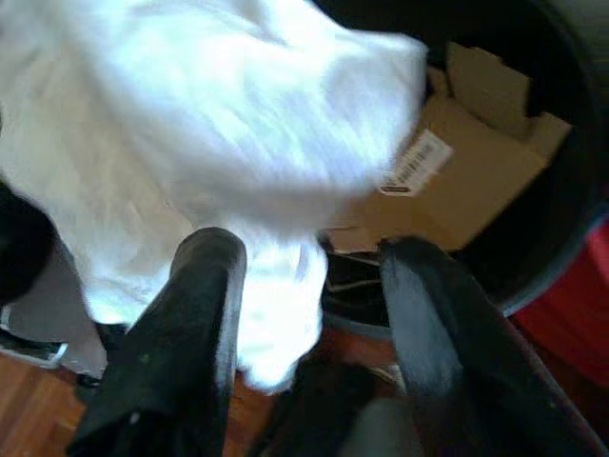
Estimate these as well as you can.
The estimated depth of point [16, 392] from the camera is 0.63 m.
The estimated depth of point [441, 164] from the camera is 0.39 m.
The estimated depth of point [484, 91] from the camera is 0.37 m.
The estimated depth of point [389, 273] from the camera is 0.10 m.
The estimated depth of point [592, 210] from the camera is 0.25 m.
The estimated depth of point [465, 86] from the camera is 0.38 m.
